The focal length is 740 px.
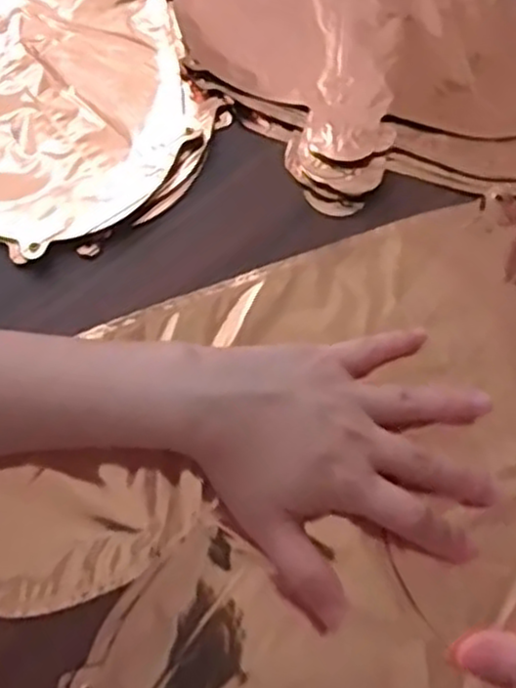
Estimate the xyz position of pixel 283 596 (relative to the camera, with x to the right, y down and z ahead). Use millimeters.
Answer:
(11, 110, 373)

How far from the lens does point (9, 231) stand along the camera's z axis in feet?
1.319

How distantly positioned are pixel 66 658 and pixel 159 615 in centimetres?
4.3

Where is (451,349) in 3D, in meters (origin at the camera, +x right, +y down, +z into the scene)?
(0.102, -0.001, 0.409)

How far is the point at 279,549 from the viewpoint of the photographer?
0.352 metres

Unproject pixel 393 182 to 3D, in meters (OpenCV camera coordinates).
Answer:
(0.080, -0.098, 0.434)

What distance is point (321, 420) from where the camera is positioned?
361mm

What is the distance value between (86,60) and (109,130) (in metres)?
0.053

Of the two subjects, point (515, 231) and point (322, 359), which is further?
point (515, 231)

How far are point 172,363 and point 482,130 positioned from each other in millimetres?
248

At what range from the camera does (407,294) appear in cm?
41.4

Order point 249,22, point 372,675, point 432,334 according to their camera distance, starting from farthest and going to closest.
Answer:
point 249,22 → point 432,334 → point 372,675

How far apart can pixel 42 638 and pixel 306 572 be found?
12.0 centimetres

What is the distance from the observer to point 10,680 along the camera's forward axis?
0.352 meters

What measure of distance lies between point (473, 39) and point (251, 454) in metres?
0.309

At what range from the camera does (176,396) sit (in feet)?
1.112

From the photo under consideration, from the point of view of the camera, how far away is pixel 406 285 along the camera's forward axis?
0.416m

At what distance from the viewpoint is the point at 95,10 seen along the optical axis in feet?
1.471

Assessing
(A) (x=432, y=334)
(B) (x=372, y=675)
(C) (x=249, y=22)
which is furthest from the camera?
(C) (x=249, y=22)

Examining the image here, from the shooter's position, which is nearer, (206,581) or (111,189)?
(206,581)

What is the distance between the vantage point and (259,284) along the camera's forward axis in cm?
41.1

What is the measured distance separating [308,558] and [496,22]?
1.172 feet
